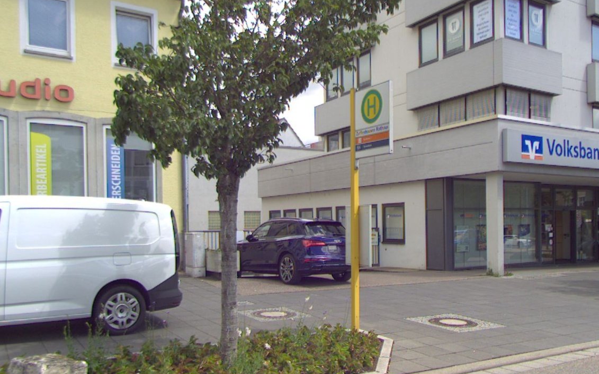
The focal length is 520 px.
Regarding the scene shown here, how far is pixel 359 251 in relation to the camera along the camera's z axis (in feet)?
24.3

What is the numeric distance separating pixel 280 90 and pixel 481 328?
4816 mm

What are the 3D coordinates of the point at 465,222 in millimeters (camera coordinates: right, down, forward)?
(5649, 1170, 17646)

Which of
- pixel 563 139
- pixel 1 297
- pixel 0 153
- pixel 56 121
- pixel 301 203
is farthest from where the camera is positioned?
pixel 301 203

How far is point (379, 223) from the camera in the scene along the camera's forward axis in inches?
770

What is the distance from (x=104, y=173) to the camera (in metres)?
13.8

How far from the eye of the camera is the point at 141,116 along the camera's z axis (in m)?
5.17

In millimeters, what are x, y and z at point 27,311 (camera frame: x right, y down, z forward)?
(-3360, 1479, 6346)

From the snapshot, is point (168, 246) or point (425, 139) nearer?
point (168, 246)

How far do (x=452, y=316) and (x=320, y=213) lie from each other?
1505 centimetres

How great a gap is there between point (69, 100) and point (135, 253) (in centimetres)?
776

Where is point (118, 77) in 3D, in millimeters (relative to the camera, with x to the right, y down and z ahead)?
(-1704, -990, 5016)

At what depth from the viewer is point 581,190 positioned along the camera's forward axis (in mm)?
22610

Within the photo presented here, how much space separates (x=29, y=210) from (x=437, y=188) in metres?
13.1

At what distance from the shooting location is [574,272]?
15148 mm

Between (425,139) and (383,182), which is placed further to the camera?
(383,182)

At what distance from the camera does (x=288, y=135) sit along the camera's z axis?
7110cm

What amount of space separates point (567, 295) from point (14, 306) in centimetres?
1058

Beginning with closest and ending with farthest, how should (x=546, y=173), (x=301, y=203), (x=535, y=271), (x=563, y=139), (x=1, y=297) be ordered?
1. (x=1, y=297)
2. (x=535, y=271)
3. (x=563, y=139)
4. (x=546, y=173)
5. (x=301, y=203)

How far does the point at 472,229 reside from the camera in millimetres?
17854

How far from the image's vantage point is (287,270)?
12501 millimetres

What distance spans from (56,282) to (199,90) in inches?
125

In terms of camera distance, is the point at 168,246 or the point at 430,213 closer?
the point at 168,246
